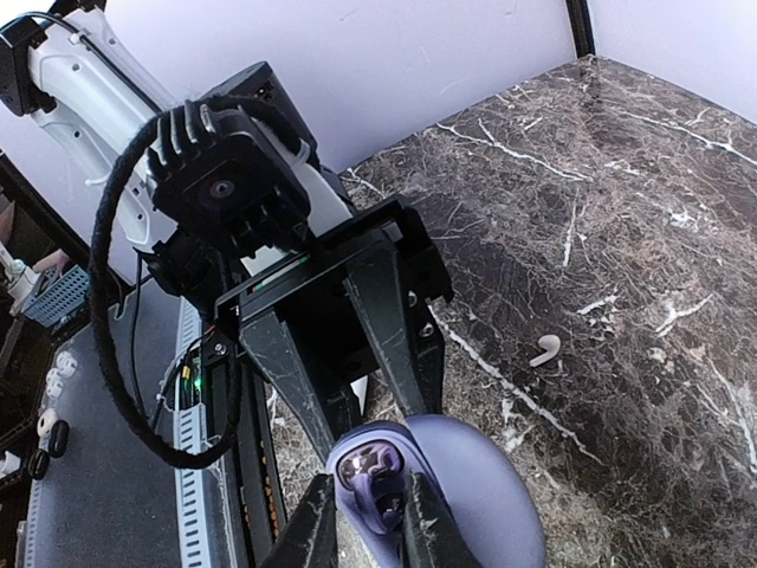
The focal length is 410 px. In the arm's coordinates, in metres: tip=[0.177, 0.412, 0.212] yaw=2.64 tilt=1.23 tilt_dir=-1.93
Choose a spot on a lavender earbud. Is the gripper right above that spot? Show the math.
Lavender earbud: at (369, 473)
Where the gripper would land: (479, 549)
Error right in the picture ≈ 0.001 m
Error up in the picture ≈ 0.005 m
Picture right, in the arm's axes = (cos(yaw), sin(yaw)) = (cos(2.64), sin(2.64)) = (-0.877, 0.481)
Picture up, in the arm's axes = (-sin(yaw), cos(yaw)) = (-0.481, -0.877)
Move = error right × picture right + error up × picture up = 0.001 × (-0.877, 0.481) + 0.005 × (-0.481, -0.877) = (-0.003, -0.004) m
Target = tip + move = (0.177, 0.412) + (-0.003, -0.004) = (0.174, 0.408) m
Distance to move = √((-0.003)² + (-0.004)²) = 0.005 m
Lined up (within 0.02 m)? 0.005 < 0.02, so yes
